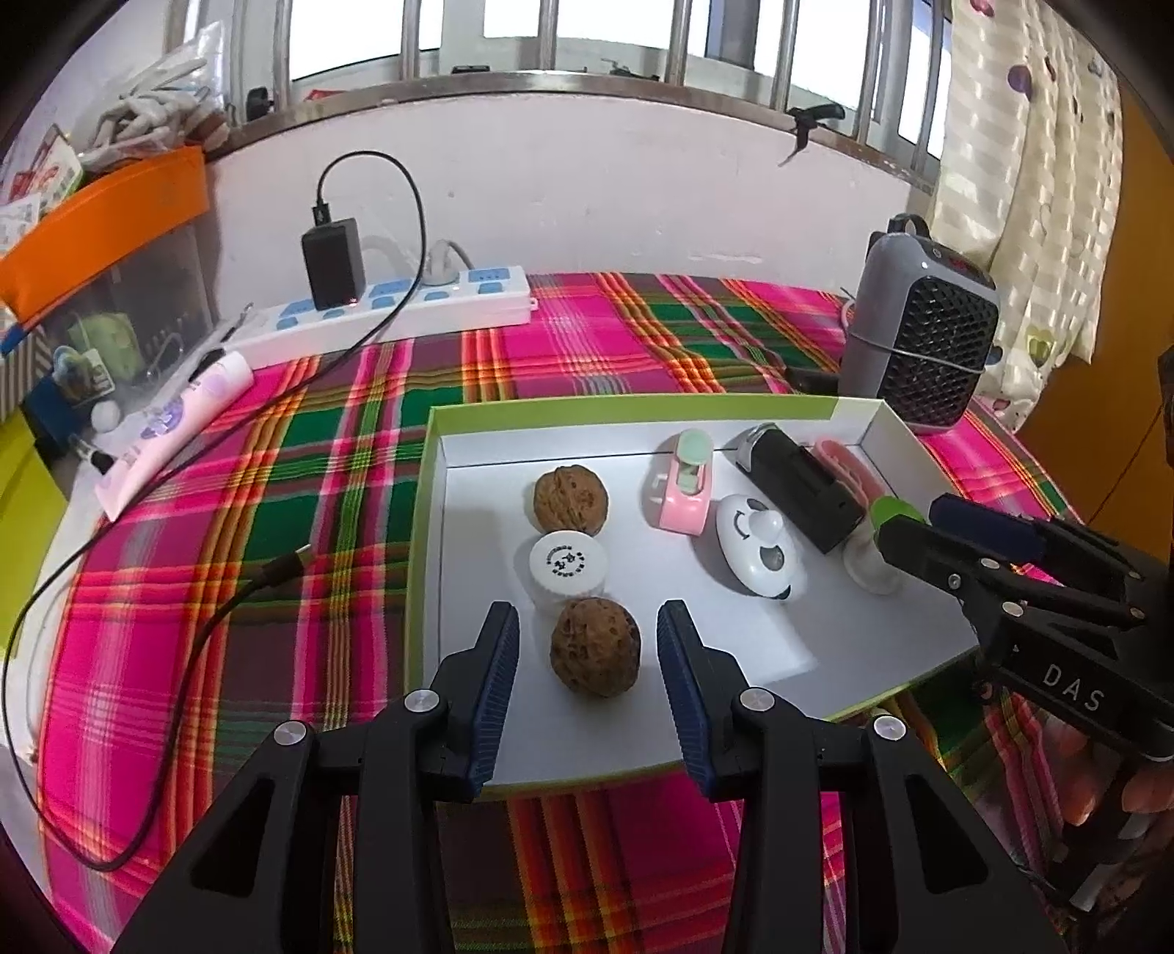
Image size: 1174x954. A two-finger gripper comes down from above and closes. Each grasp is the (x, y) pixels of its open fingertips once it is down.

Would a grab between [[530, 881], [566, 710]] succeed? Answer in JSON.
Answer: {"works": true}

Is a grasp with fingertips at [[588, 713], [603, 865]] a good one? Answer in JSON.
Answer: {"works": true}

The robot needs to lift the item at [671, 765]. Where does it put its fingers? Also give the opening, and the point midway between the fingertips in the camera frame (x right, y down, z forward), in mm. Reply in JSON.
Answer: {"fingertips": [[576, 751], [588, 831]], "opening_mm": 25, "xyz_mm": [-1, 82, 108]}

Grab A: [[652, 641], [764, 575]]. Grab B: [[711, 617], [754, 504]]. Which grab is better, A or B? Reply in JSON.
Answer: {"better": "B", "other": "finger_hits_object"}

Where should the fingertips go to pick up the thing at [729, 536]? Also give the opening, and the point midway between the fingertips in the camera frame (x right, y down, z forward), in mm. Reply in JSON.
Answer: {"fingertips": [[639, 562], [751, 494]], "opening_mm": 68, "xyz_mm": [47, 11, 182]}

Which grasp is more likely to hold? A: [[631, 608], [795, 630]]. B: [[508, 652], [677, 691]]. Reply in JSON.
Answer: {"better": "B", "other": "misses"}

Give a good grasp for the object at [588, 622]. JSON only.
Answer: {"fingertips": [[519, 649], [668, 676]]}

